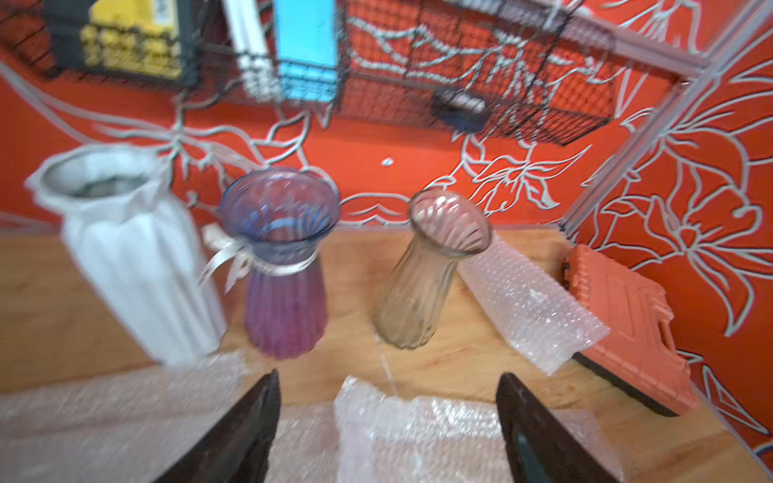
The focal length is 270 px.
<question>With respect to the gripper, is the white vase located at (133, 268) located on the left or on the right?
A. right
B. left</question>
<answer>B</answer>
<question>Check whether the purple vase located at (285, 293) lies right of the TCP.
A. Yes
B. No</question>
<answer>B</answer>
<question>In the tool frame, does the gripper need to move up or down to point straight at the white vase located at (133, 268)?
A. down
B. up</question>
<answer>A</answer>
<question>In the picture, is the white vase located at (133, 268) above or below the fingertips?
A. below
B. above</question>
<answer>B</answer>
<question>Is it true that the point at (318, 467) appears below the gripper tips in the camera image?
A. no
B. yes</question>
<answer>B</answer>
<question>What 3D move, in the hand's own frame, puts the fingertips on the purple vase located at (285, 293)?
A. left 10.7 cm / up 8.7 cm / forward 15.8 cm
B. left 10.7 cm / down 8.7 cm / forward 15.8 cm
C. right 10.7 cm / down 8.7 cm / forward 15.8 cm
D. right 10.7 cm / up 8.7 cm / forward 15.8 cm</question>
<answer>B</answer>
